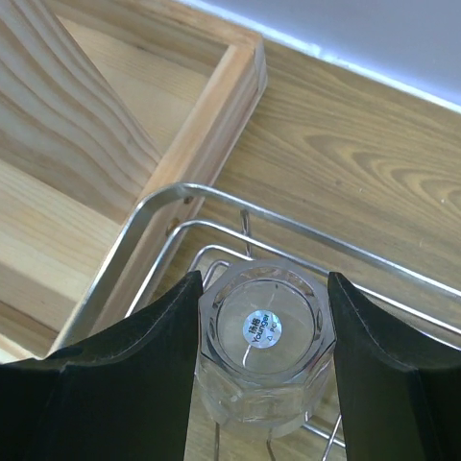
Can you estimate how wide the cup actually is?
About 4.7 cm.

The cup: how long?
That's around 7.1 cm.

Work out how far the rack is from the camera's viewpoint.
14.6 cm.

